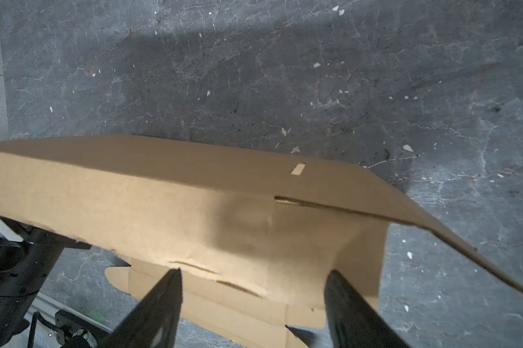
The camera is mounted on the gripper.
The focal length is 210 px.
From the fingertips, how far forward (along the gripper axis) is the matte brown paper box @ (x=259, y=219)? 1.8 cm
